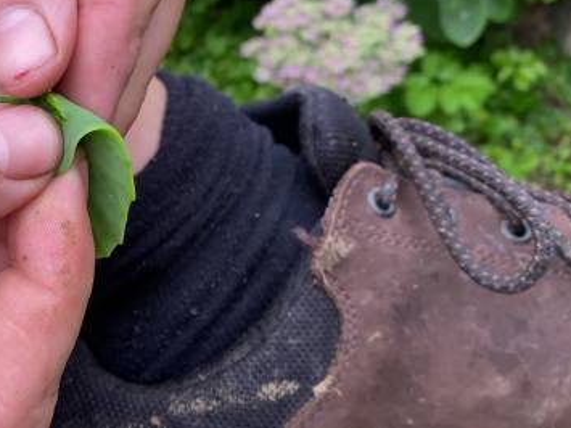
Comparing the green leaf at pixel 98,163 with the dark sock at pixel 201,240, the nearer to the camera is the green leaf.
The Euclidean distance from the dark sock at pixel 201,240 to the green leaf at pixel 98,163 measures 9.6 centimeters.
